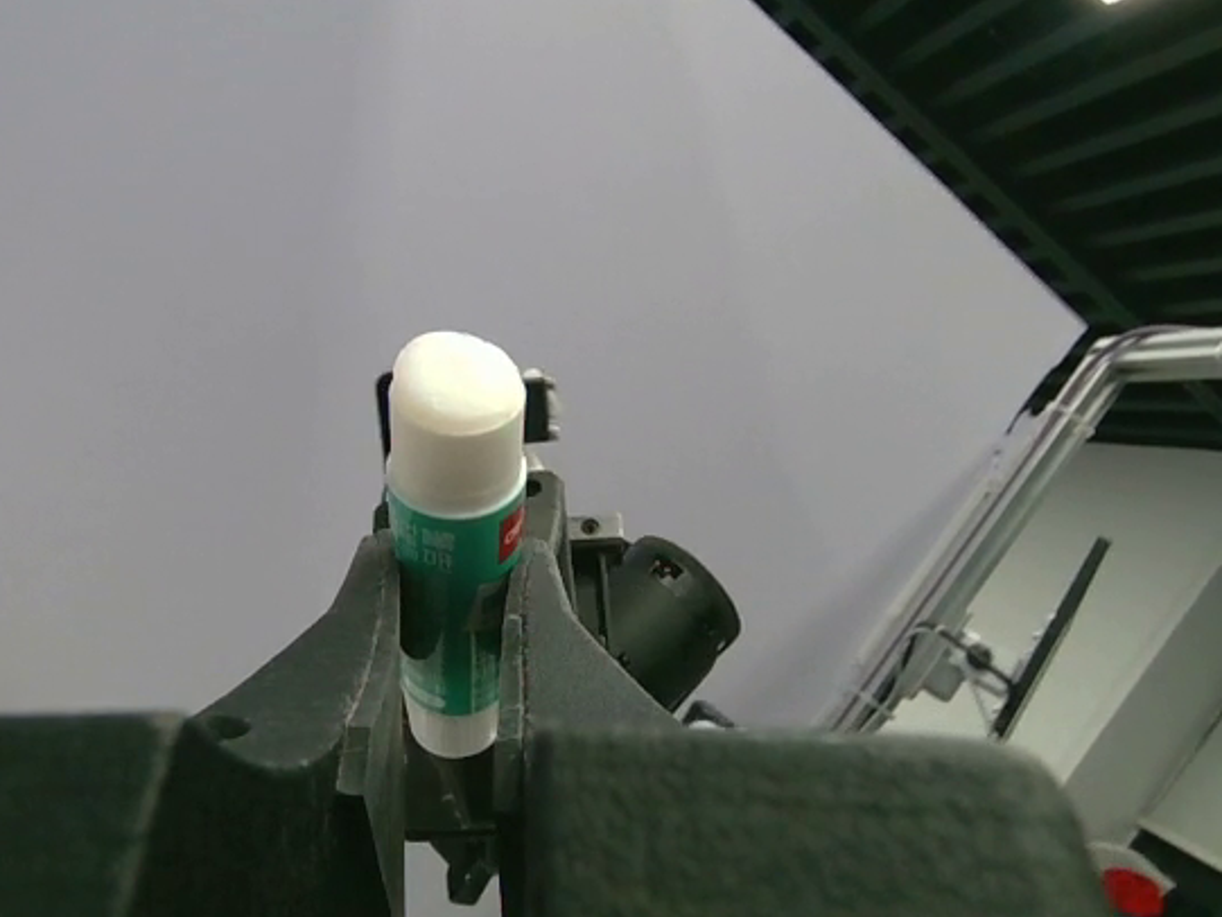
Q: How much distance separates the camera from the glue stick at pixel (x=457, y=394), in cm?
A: Its depth is about 11.4 centimeters.
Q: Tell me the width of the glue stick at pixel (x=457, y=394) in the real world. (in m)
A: roughly 0.018 meters
